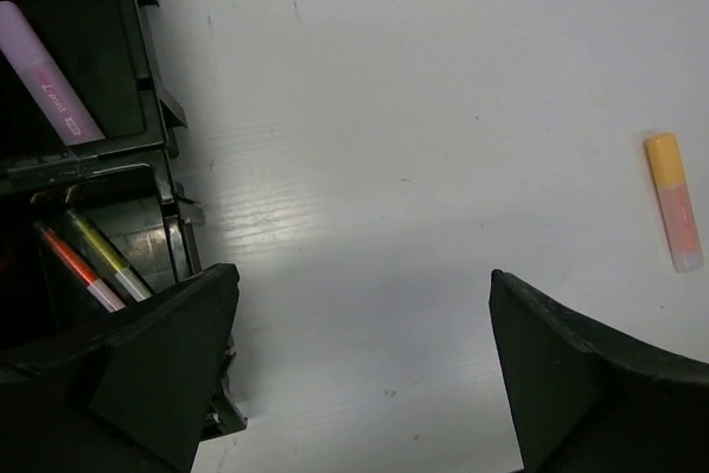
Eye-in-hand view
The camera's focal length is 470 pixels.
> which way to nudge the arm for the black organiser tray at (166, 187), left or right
left
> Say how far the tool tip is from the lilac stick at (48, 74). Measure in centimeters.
28.3
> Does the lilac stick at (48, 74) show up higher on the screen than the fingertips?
yes
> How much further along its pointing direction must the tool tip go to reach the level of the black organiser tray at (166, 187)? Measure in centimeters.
9.3
